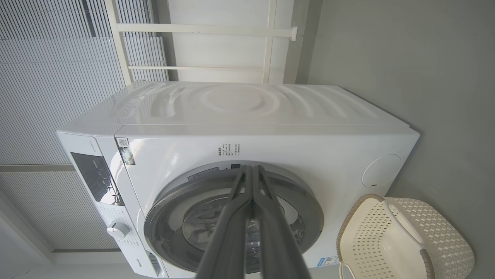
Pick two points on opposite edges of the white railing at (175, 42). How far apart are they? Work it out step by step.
Actual size ≈ 87.7 cm
Opposite edges: (114, 42), (272, 42)
Size in pixels = 272 − 114 = 158 px
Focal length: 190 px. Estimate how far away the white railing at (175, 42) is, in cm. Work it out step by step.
Distance = focal length × actual size ÷ size in pixels = 190 × 87.7 ÷ 158 = 105.5 cm
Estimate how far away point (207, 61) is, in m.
1.225
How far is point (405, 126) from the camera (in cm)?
48.2
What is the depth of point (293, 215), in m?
0.480
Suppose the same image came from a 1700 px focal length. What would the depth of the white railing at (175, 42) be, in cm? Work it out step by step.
Distance = focal length × actual size ÷ size in pixels = 1700 × 87.7 ÷ 158 = 943.6 cm
